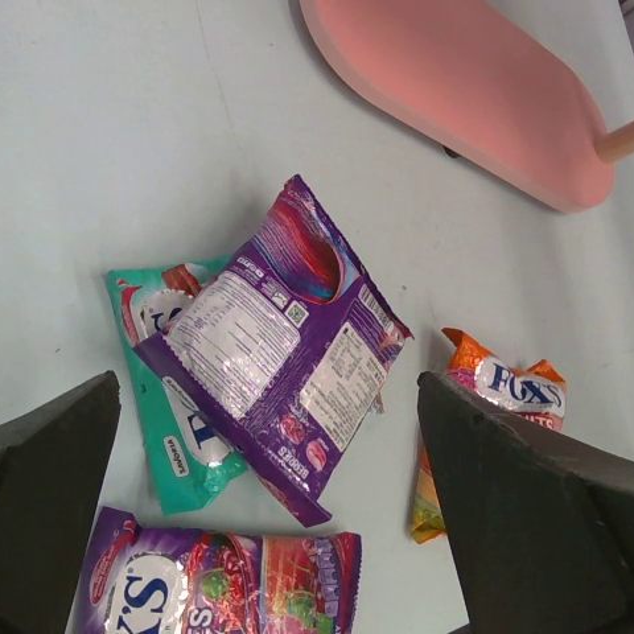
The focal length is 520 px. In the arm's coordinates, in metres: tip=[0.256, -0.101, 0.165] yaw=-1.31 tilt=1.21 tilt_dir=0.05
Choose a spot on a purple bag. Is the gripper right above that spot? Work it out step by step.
Purple bag: at (274, 350)
Going straight down, the gripper lands at: (141, 421)
Gap right in the image ≈ 0.056 m
Gap up in the image ≈ 0.035 m
Image right, in the arm's axes = (cos(yaw), sin(yaw)) = (cos(-1.31), sin(-1.31)) = (0.258, -0.966)
Image up, in the arm's axes = (-sin(yaw), cos(yaw)) = (0.966, 0.258)
Move = gap right × image right + gap up × image up = 0.056 × (0.258, -0.966) + 0.035 × (0.966, 0.258) = (0.048, -0.045) m
New position = tip + move = (0.256, -0.101) + (0.048, -0.045) = (0.304, -0.146) m
Length of the move = √(0.048² + (-0.045)²) = 0.066 m
Lined up (within 0.02 m)? 0.066 ≥ 0.02, so no
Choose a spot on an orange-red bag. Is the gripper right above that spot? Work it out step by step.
Orange-red bag: at (519, 385)
Going straight down, the gripper lands at: (141, 421)
Gap right in the image ≈ 0.279 m
Gap up in the image ≈ 0.033 m
Image right, in the arm's axes = (cos(yaw), sin(yaw)) = (cos(-1.31), sin(-1.31)) = (0.258, -0.966)
Image up, in the arm's axes = (-sin(yaw), cos(yaw)) = (0.966, 0.258)
Move = gap right × image right + gap up × image up = 0.279 × (0.258, -0.966) + 0.033 × (0.966, 0.258) = (0.104, -0.261) m
New position = tip + move = (0.256, -0.101) + (0.104, -0.261) = (0.360, -0.362) m
Length of the move = √(0.104² + (-0.261)²) = 0.281 m
Lined up (within 0.02 m)? 0.281 ≥ 0.02, so no
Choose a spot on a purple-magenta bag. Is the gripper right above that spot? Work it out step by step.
Purple-magenta bag: at (221, 588)
Going straight down, the gripper lands at: (141, 421)
Gap right in the image ≈ 0.039 m
Gap up in the image ≈ -0.081 m
Image right, in the arm's axes = (cos(yaw), sin(yaw)) = (cos(-1.31), sin(-1.31)) = (0.258, -0.966)
Image up, in the arm's axes = (-sin(yaw), cos(yaw)) = (0.966, 0.258)
Move = gap right × image right + gap up × image up = 0.039 × (0.258, -0.966) + (-0.081) × (0.966, 0.258) = (-0.068, -0.059) m
New position = tip + move = (0.256, -0.101) + (-0.068, -0.059) = (0.188, -0.160) m
Length of the move = √((-0.068)² + (-0.059)²) = 0.090 m
Lined up (within 0.02 m)? 0.090 ≥ 0.02, so no
